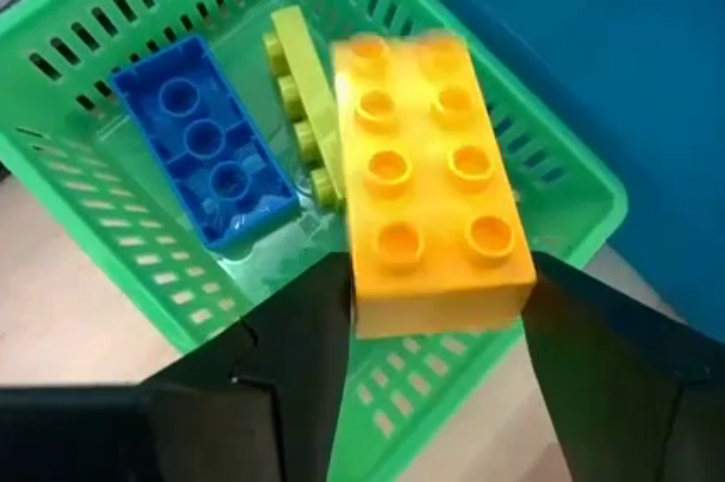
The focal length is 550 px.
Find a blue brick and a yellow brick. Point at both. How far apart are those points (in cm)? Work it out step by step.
Blue brick: at (209, 142), depth ≈ 17.5 cm
Yellow brick: at (424, 186), depth ≈ 10.4 cm
Gap in the image plane ≈ 6.6 cm
Depth gap = 17.5 − 10.4 = 7.1 cm
Distance = √(gap in the image plane² + depth gap²) = √(6.6² + 7.1²) = 9.7 cm
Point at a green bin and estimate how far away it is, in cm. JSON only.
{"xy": [53, 60], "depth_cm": 15.7}
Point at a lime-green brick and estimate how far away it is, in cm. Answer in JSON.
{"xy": [300, 93], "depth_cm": 16.9}
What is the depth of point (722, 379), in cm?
5.9
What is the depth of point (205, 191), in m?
0.172
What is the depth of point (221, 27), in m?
0.200
